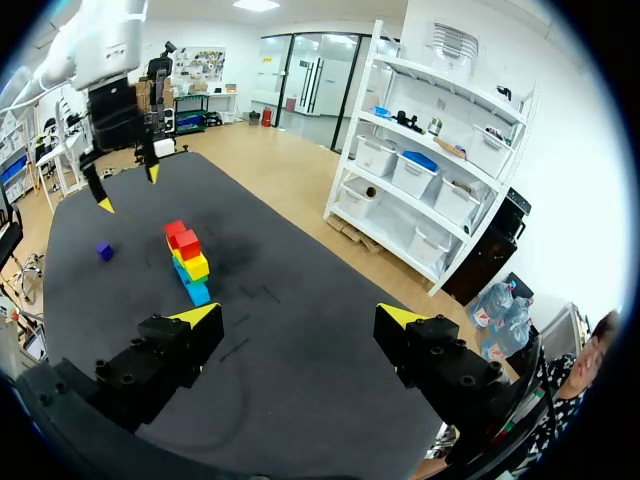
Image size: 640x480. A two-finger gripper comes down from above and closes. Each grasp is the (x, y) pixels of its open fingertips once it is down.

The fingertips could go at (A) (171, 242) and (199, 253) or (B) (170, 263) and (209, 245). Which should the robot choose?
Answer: B

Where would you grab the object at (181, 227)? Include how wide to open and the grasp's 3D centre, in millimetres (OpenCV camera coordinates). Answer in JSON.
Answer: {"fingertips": [[170, 255], [201, 242]], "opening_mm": 56, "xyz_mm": [-189, 25, 294]}

